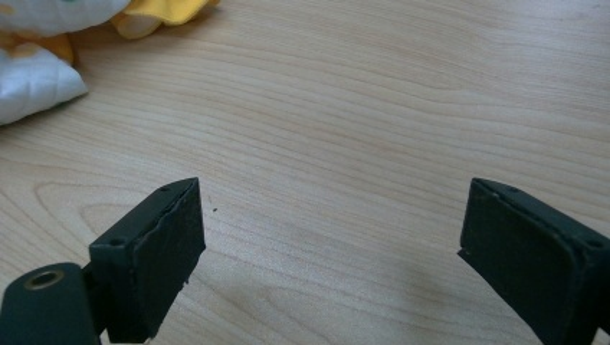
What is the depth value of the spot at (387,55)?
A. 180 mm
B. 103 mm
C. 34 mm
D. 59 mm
A.
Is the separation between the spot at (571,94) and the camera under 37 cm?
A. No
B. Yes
B.
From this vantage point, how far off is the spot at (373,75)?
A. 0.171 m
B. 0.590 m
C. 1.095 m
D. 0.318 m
A.
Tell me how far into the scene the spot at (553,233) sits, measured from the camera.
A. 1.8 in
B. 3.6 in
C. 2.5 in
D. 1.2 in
C.
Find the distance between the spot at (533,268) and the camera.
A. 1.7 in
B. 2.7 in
B.
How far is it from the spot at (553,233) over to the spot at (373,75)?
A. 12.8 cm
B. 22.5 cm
A.
